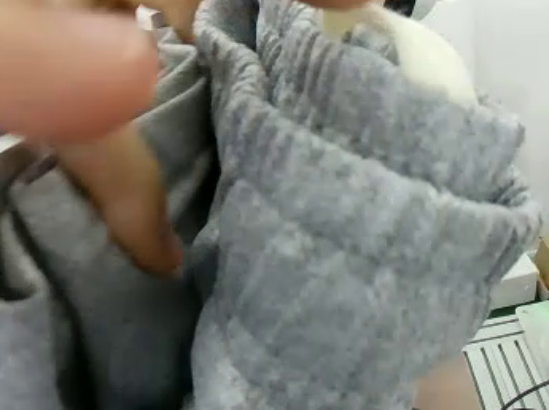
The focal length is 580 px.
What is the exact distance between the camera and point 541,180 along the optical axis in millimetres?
1813

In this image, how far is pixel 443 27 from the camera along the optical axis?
156.3cm

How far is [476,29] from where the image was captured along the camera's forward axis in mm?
1569

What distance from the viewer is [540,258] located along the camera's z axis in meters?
1.684

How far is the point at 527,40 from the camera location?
158.9 cm

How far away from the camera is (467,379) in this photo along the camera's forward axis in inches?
24.92

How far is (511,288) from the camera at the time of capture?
1.601 meters

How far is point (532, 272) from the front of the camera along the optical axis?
1.607 metres

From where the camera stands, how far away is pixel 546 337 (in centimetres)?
79.8
